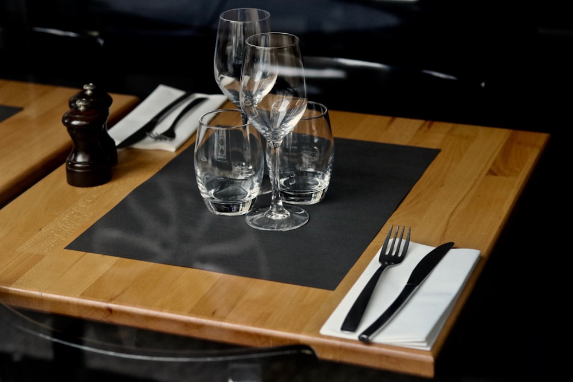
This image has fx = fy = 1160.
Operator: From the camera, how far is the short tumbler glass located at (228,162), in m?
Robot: 1.211 meters
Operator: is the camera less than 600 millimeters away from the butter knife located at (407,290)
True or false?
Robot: false
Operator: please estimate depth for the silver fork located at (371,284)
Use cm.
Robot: 108.1 centimeters
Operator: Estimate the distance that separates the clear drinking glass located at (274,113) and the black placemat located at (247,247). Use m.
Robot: 0.138 meters
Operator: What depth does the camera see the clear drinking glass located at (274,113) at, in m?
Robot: 1.159 meters
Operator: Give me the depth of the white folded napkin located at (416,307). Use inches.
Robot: 41.4 inches
